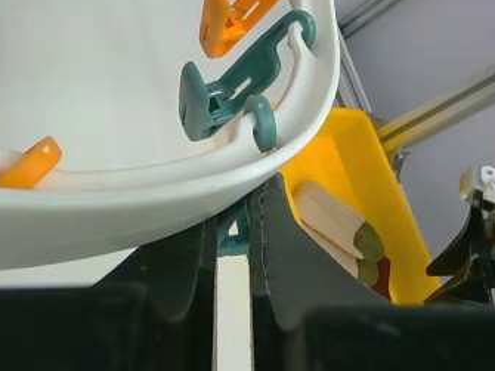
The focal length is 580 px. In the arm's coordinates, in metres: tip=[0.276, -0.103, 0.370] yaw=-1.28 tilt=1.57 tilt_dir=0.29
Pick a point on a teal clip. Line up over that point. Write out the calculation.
Teal clip: at (238, 84)
Spot straight below the gripper: (234, 186)
Offset right in the picture: about -0.009 m
Offset up in the picture: about 0.021 m
Picture right, in the arm's axes = (cos(yaw), sin(yaw)) = (cos(-1.28), sin(-1.28)) = (0.287, -0.958)
Picture up, in the arm's axes = (-sin(yaw), cos(yaw)) = (0.958, 0.287)
Move = offset right * picture right + offset up * picture up = -0.009 * (0.287, -0.958) + 0.021 * (0.958, 0.287) = (0.018, 0.015) m
Goal = tip + move = (0.276, -0.103) + (0.018, 0.015) = (0.294, -0.088) m
Length of the move = sqrt(0.018^2 + 0.015^2) = 0.023 m
Already lined up (within 0.02 m)? 0.023 >= 0.02, so no
